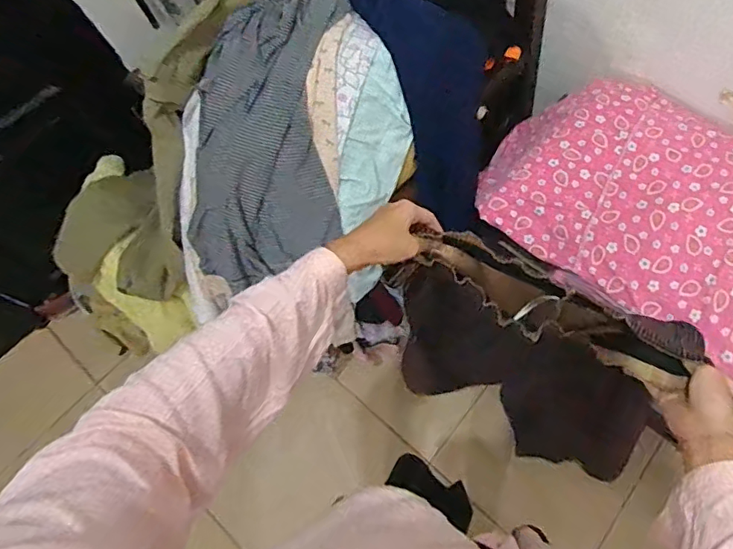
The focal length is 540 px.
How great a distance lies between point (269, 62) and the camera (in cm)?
86.3

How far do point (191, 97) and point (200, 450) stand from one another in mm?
733

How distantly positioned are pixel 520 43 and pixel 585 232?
1.501ft

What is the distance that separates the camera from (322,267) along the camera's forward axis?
48.1 cm

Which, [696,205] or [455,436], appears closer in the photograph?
[696,205]

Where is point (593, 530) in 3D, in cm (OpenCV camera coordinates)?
(52.3, 58.0, 123.7)

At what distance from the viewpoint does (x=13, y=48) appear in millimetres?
1151

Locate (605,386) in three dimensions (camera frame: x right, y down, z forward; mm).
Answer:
(569, 264, 1245)

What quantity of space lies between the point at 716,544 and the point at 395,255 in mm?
350

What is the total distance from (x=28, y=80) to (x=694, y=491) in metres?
1.39

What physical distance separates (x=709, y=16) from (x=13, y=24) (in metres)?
1.31

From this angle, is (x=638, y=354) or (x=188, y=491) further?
(x=638, y=354)

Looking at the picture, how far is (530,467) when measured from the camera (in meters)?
1.30

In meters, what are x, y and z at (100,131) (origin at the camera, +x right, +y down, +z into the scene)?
(-0.659, -0.373, 1.482)

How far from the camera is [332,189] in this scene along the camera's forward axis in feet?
2.91

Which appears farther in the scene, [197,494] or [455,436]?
[455,436]

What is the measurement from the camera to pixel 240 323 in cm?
45.5

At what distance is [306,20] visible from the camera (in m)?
0.86

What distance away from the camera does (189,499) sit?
433 mm

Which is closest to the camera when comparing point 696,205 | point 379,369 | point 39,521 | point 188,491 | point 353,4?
point 39,521

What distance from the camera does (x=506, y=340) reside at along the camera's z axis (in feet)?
4.30

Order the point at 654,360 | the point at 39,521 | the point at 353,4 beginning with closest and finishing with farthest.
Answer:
the point at 39,521, the point at 654,360, the point at 353,4

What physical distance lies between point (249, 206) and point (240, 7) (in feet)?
1.10
